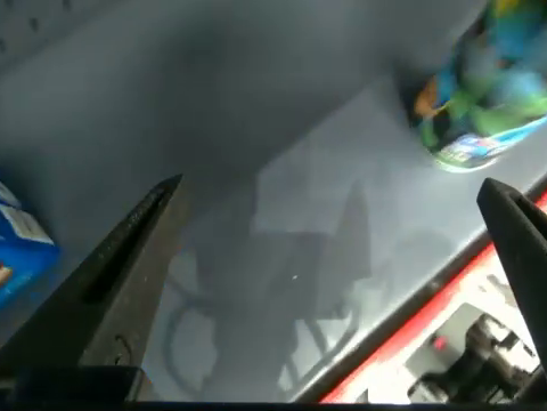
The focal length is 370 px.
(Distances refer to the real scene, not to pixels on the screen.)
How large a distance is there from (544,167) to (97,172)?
263 mm

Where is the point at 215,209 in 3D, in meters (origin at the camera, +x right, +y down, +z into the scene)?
(-0.032, 0.002, 0.212)

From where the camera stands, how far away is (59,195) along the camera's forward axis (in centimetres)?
21.6

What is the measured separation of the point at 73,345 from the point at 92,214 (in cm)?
15.7

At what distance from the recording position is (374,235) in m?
0.21

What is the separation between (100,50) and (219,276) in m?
0.15

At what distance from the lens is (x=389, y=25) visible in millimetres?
237

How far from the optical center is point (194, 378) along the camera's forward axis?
0.20 m

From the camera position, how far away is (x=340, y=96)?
0.23 metres

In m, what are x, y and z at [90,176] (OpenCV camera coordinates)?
(-0.102, -0.016, 0.217)

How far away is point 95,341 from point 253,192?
0.15m

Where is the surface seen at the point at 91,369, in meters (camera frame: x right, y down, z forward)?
(-0.031, 0.028, 0.066)

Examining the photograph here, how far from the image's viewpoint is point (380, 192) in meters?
0.21

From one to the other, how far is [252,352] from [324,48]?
0.18 meters

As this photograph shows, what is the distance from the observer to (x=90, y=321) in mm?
75

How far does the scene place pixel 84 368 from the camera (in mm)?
67

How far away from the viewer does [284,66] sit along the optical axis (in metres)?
0.23

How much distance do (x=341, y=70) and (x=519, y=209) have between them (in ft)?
0.51
